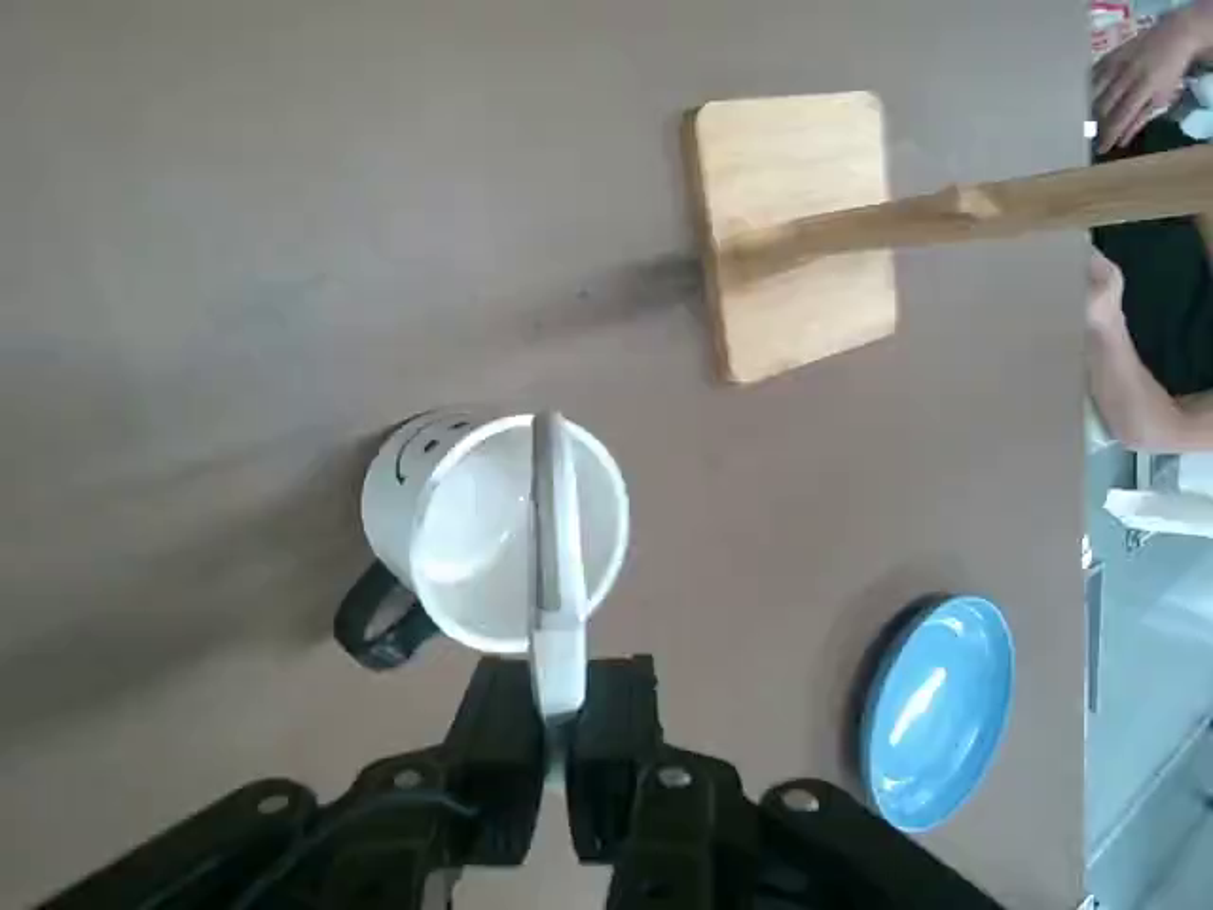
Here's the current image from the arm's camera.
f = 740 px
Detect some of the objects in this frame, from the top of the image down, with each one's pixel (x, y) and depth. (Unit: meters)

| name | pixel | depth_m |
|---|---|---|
| wooden mug tree | [800, 224] | 0.451 |
| white mug | [446, 499] | 0.354 |
| blue plate | [937, 711] | 0.620 |

